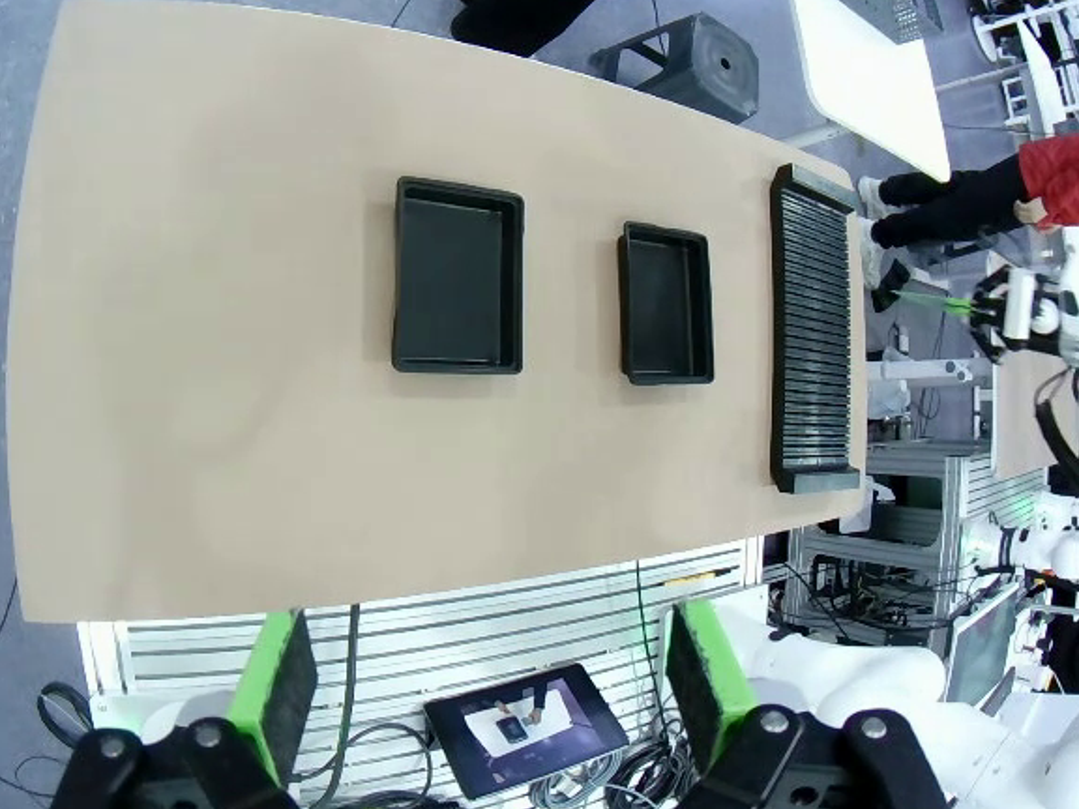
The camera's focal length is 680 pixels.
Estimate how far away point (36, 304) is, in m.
0.490
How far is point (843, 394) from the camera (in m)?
0.967
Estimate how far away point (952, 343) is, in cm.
289.7
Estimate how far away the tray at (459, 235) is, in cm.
70.7
